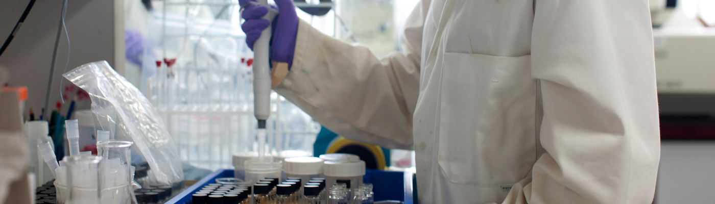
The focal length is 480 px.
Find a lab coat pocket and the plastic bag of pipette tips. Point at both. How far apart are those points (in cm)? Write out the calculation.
Lab coat pocket: pixel (486, 118), depth ≈ 66.4 cm
Plastic bag of pipette tips: pixel (129, 121), depth ≈ 67.2 cm
Gap in the image plane ≈ 50.2 cm
Depth gap = 67.2 - 66.4 = 0.8 cm
Distance = √(gap in the image plane² + depth gap²) = √(50.2² + 0.8²) = 50.2 cm
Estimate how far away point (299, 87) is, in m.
0.88
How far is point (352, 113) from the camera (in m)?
0.92
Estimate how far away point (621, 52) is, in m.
0.59
